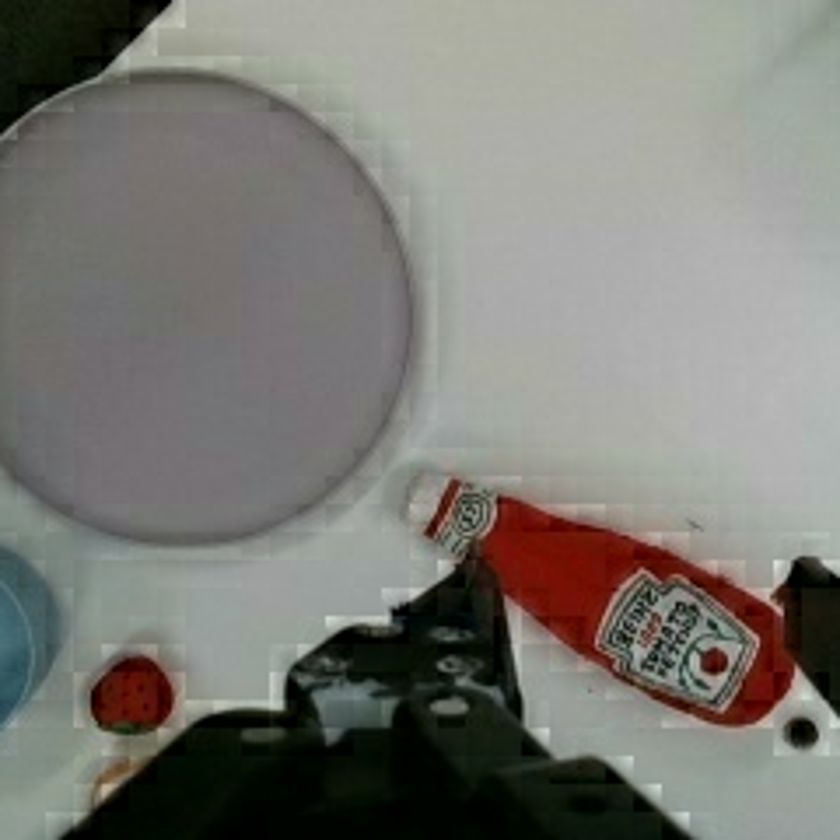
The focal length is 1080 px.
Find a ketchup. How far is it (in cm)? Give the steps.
Position in the image: (610, 600)
Opposite edges: (411, 499), (790, 689)
Size in pixels = √((790 - 411)² + (689 - 499)²) = 424 px
Real size ≈ 21.2 cm
Depth = focal length × real size / size in pixels = 1080 × 21.2 / 424 = 54.0 cm
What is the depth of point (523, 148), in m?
0.58
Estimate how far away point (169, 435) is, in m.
0.56
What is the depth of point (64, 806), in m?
0.57
